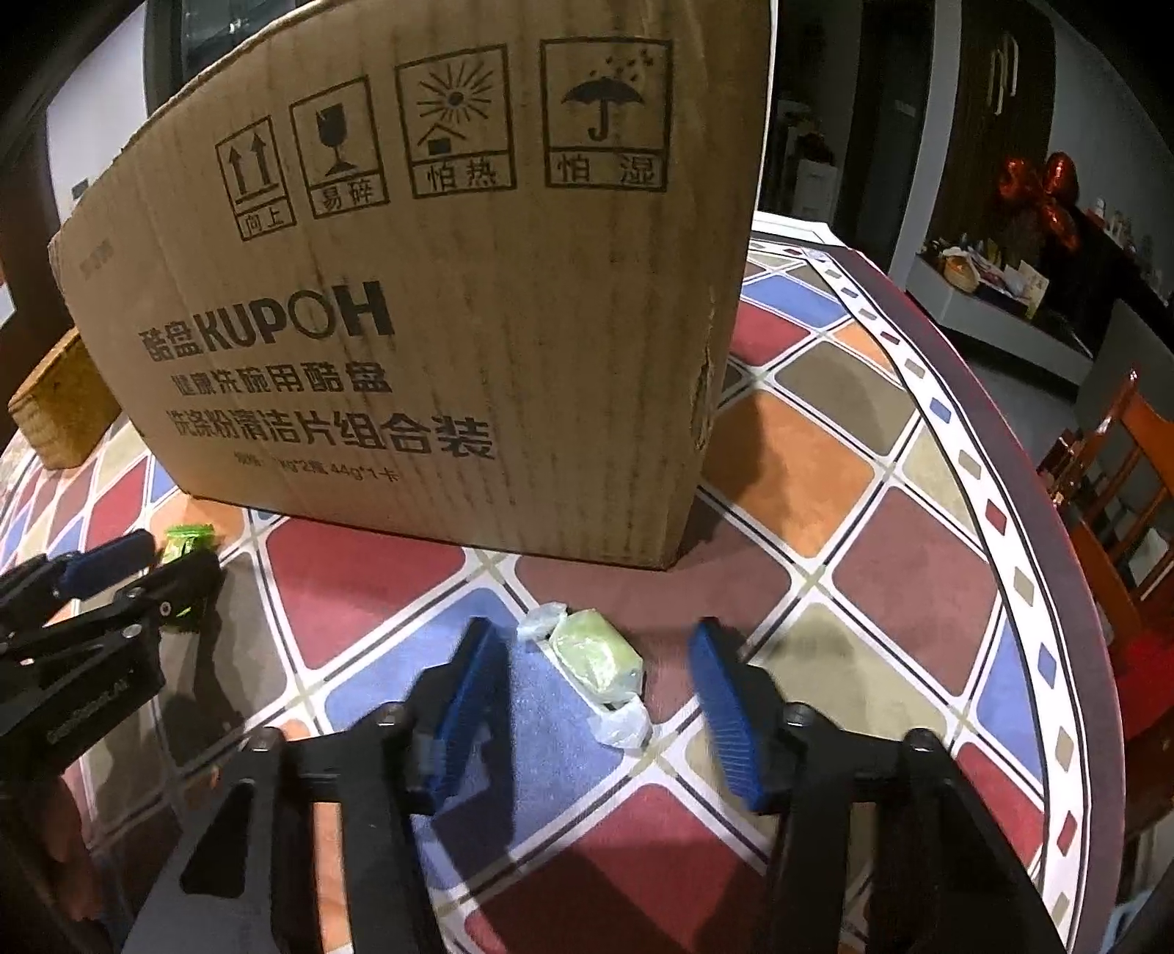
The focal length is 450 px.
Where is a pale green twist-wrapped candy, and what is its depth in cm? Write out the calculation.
Pixel: (585, 641)
Edges: (563, 619), (634, 696)
Apparent span = √((634 − 563)² + (696 − 619)²) = 105 px
True span ≈ 2.8 cm
Depth = focal length × true span / apparent span = 450 × 2.8 / 105 = 12.0 cm
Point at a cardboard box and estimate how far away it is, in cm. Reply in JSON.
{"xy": [413, 269], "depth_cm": 6.5}
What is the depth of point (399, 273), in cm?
6.6
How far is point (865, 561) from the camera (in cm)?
13.9
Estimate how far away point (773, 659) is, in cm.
12.0
